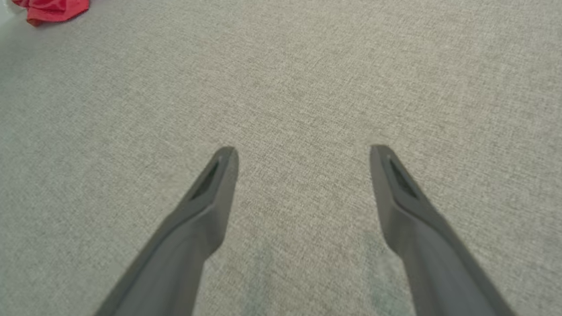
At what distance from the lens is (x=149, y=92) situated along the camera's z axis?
232 mm

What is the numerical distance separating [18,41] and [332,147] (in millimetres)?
356

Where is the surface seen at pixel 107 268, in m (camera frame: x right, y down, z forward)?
(-0.088, 0.056, 0.175)

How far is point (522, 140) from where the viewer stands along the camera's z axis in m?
0.15

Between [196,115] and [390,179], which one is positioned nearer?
[390,179]

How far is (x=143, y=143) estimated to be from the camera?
8.20 inches

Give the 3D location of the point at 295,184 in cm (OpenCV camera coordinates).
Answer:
(0.7, 1.3, 16.9)

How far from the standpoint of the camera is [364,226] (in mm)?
150

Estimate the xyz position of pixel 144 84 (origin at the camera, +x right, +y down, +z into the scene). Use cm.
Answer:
(-9.8, -5.3, 23.8)

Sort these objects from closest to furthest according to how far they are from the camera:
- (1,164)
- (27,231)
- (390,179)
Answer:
(390,179) < (27,231) < (1,164)

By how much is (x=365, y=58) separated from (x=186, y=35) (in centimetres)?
14.4

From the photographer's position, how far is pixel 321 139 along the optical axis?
0.18 meters

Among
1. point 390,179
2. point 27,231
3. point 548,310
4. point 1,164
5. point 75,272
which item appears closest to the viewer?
point 390,179

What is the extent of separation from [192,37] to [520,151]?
0.754ft

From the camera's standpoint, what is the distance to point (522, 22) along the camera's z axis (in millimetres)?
197

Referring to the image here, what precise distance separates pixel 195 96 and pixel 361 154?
0.12 metres

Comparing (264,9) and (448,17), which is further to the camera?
(264,9)

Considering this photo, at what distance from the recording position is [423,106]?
0.577 ft

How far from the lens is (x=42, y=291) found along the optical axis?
0.598ft

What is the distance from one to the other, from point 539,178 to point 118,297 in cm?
16.5

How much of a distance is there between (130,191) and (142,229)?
0.03 m

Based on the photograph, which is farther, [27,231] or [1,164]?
[1,164]

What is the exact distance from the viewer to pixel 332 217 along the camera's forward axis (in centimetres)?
15.6
